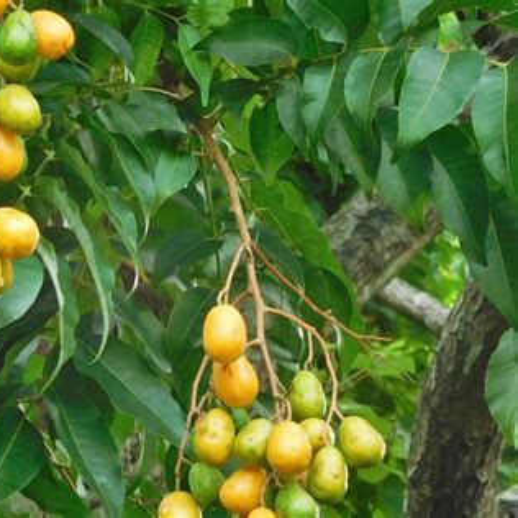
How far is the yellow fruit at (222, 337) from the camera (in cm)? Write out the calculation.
Opposite edges: (224, 303), (224, 364)
Actual size ≈ 4.1 cm
Size in pixels = 364 - 303 = 61 px
Focal length ≈ 2810 px
Distance = focal length * actual size / size in pixels = 2810 * 4.1 / 61 = 188.9 cm
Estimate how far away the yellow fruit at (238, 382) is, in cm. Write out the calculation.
Opposite edges: (243, 355), (242, 408)
Actual size ≈ 3.6 cm
Size in pixels = sqrt((243 - 242)^2 + (408 - 355)^2) = 53 px
Distance = focal length * actual size / size in pixels = 2810 * 3.6 / 53 = 190.9 cm
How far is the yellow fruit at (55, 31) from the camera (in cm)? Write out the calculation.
Opposite edges: (51, 10), (51, 60)
Actual size ≈ 3.5 cm
Size in pixels = 60 - 10 = 50 px
Distance = focal length * actual size / size in pixels = 2810 * 3.5 / 50 = 196.7 cm
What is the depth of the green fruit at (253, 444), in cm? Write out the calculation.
Opposite edges: (257, 418), (246, 464)
Actual size ≈ 3.2 cm
Size in pixels = sqrt((257 - 246)^2 + (464 - 418)^2) = 47 px
Distance = focal length * actual size / size in pixels = 2810 * 3.2 / 47 = 191.3 cm
